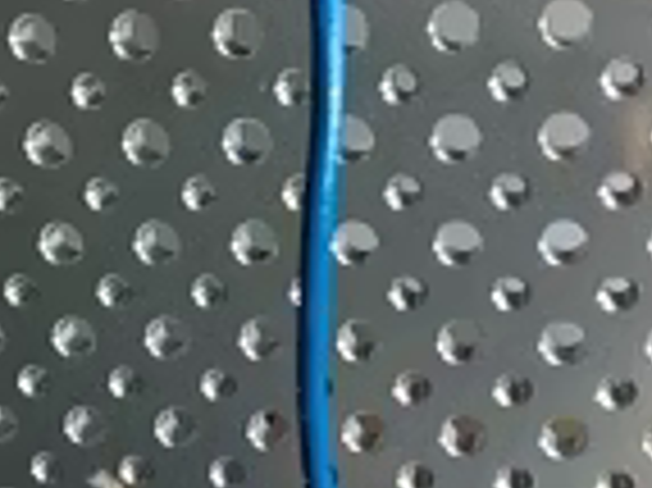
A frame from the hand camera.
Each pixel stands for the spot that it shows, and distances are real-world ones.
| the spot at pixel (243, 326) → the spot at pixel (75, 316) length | 3.6 centimeters. |
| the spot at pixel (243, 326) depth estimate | 27.5 centimeters. |
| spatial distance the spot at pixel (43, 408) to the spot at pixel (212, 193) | 6.1 centimeters. |
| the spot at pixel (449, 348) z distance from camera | 26.9 centimeters. |
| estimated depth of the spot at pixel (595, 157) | 25.2 centimeters. |
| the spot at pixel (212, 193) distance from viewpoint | 26.8 centimeters. |
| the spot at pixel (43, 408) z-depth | 28.8 centimeters. |
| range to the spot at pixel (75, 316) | 28.1 centimeters. |
